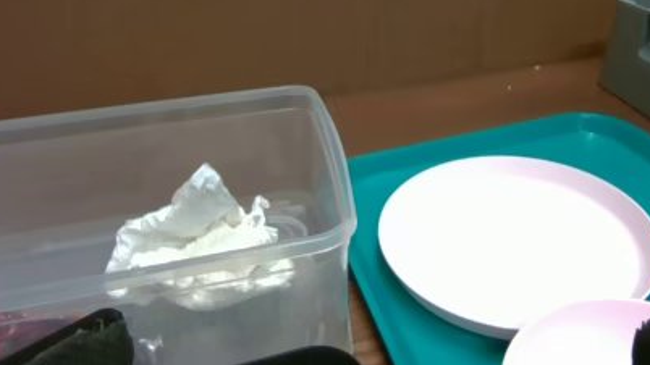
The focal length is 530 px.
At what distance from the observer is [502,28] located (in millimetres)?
614

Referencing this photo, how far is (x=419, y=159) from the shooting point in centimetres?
46.1

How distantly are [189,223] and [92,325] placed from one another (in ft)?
0.768

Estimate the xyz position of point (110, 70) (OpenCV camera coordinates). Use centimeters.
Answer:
(-21.8, -11.6, 56.1)

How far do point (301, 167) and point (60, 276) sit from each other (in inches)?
7.11

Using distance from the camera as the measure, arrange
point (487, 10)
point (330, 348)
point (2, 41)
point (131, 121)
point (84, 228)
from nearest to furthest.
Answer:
point (330, 348) < point (131, 121) < point (84, 228) < point (2, 41) < point (487, 10)

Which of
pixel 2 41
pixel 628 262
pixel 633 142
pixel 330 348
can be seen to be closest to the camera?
pixel 330 348

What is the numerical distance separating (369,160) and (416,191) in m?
0.068

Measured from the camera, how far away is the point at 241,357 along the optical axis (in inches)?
10.04

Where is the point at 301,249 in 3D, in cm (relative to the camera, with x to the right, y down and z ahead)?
(-0.9, 2.8, 22.8)

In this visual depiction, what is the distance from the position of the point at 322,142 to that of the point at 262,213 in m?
0.070

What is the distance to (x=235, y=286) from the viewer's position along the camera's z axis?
233 millimetres

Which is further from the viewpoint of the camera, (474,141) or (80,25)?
(80,25)

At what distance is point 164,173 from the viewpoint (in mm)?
391

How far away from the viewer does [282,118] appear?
374 millimetres

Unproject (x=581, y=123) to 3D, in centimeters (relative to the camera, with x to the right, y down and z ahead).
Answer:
(24.9, -5.7, 48.2)

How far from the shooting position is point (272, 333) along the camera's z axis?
25.0 centimetres

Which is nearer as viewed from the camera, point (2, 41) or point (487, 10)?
point (2, 41)

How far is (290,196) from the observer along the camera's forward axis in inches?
16.22

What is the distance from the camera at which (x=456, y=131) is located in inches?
20.24

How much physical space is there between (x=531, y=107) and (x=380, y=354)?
358mm

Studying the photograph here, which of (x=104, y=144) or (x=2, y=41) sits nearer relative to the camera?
(x=104, y=144)

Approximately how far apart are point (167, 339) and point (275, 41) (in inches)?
15.85
